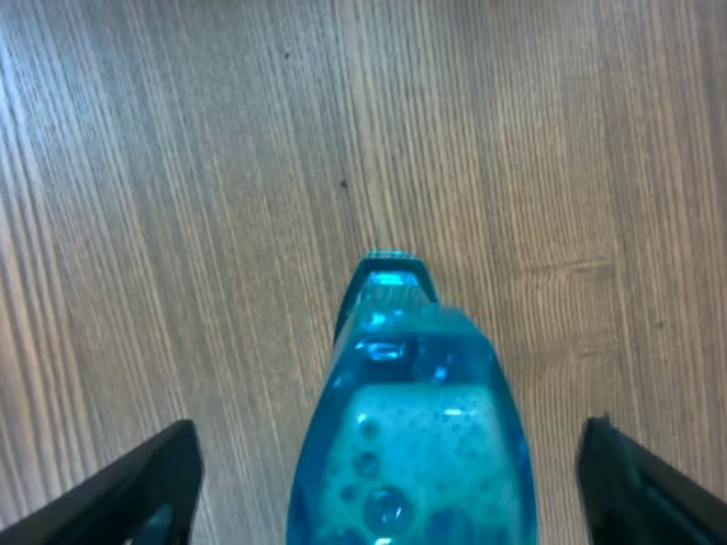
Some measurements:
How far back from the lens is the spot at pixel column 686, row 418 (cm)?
Maybe 21 centimeters.

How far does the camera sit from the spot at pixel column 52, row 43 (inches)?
The camera is 7 inches from the spot at pixel column 52, row 43.

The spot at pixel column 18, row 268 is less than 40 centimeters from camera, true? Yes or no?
Yes.

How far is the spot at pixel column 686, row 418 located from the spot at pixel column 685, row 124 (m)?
They're about 0.13 meters apart.

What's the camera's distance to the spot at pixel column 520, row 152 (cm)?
Maybe 19 centimeters.

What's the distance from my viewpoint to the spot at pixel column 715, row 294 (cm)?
Approximately 20 centimeters.

